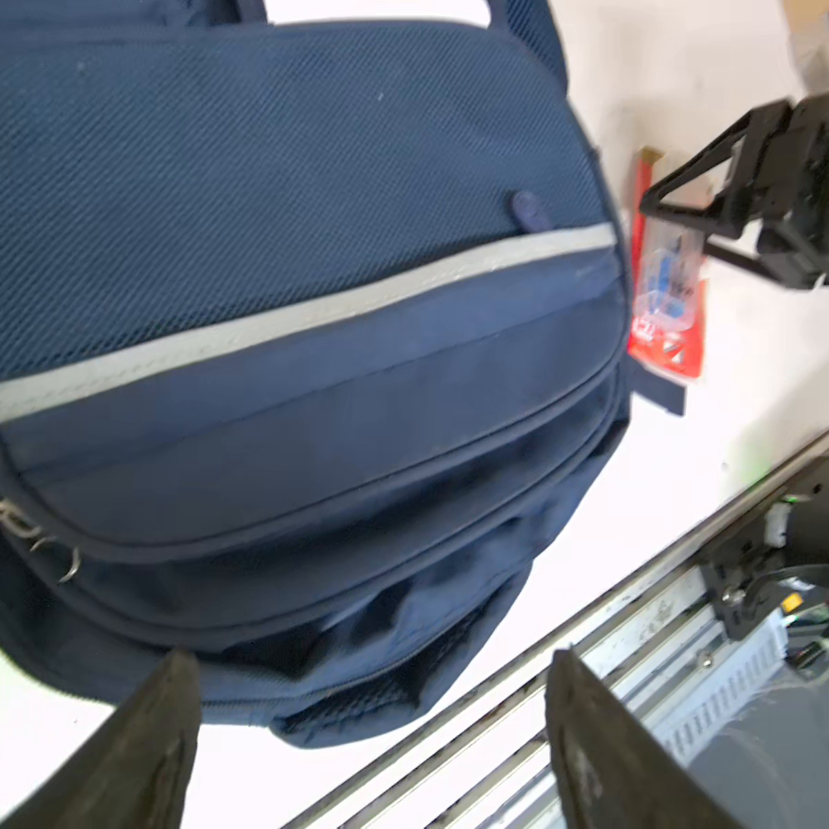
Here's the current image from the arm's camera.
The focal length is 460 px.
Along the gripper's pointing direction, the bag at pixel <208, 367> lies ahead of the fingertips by 0.064 metres.
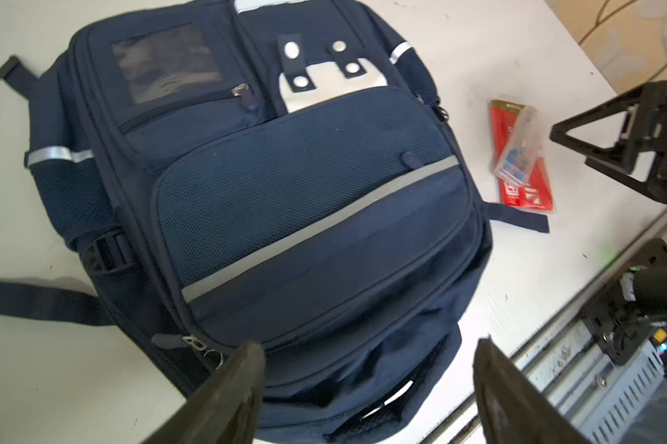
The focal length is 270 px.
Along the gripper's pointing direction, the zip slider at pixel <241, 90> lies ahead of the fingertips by 0.211 metres.
